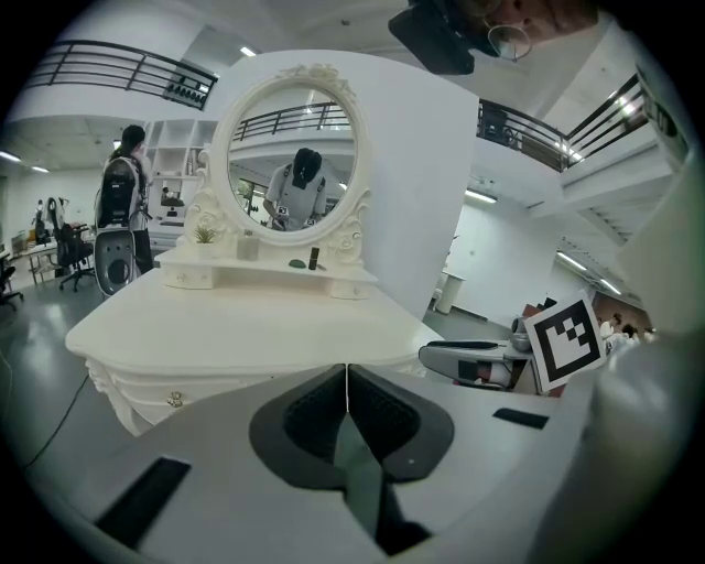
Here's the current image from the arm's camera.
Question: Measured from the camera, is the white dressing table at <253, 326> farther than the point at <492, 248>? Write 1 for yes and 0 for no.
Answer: 0

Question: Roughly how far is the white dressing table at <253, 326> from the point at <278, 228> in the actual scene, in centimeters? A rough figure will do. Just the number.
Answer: 36

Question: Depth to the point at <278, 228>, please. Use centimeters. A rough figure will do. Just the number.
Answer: 55

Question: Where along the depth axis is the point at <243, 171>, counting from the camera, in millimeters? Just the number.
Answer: 449

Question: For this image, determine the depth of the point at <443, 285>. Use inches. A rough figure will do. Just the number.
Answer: 124

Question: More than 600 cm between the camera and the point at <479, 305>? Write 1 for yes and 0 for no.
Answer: 0

